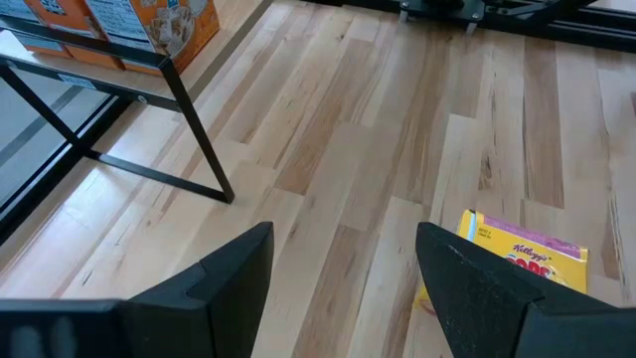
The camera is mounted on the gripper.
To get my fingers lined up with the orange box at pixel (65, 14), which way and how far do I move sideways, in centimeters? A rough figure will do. Left: 18 cm
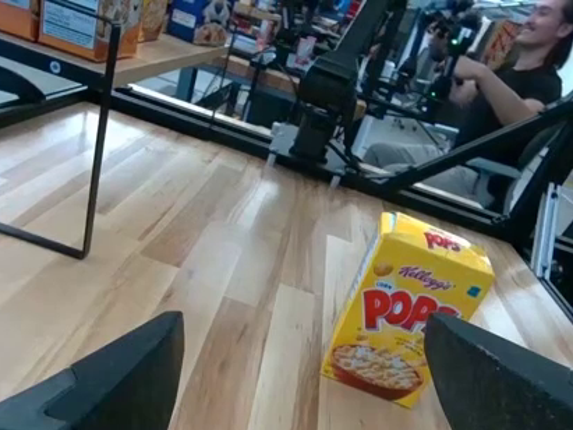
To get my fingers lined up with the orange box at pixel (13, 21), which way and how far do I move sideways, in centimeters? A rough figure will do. Left: 18 cm
